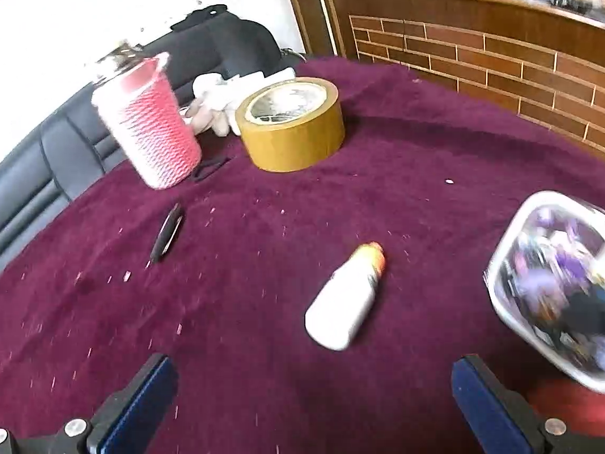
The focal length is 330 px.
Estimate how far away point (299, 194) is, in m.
0.272
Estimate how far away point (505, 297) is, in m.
0.140
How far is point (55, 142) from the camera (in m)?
0.861
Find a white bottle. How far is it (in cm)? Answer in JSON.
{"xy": [336, 314], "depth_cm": 16.7}
